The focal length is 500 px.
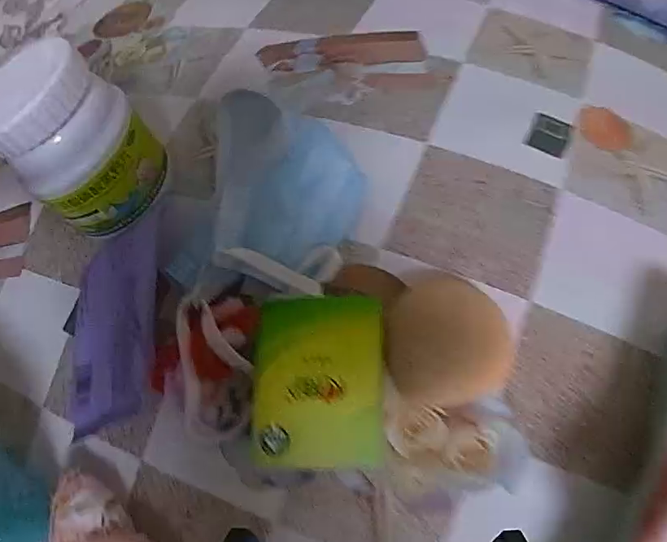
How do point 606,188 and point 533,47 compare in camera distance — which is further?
point 533,47

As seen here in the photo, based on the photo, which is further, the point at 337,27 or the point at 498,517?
the point at 337,27

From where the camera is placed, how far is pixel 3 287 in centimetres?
24.8

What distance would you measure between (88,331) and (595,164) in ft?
0.81

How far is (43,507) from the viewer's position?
0.576ft

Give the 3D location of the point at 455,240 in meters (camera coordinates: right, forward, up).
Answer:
(0.053, 0.215, 0.015)

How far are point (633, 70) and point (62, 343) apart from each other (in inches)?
13.70

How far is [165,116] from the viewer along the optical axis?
272 mm

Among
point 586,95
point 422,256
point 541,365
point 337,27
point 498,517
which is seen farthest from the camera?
point 337,27

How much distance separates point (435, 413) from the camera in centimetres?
18.7

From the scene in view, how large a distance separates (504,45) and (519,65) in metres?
0.02

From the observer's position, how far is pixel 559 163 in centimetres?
22.4

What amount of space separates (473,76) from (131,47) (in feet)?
0.74

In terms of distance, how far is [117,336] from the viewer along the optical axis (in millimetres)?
189

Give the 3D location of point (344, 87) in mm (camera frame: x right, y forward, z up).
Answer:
(4, 259, 100)

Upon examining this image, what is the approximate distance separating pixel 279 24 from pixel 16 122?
186 millimetres

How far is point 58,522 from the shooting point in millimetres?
168

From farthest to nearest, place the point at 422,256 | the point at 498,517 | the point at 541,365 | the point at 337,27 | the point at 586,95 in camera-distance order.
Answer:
the point at 337,27
the point at 586,95
the point at 422,256
the point at 541,365
the point at 498,517

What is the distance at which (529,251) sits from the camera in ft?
0.68

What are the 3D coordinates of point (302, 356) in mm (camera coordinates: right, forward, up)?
(-11, 179, -31)

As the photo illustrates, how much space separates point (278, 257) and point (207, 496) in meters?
0.10

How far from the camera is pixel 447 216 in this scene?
0.22 meters

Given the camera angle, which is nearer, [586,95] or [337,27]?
[586,95]
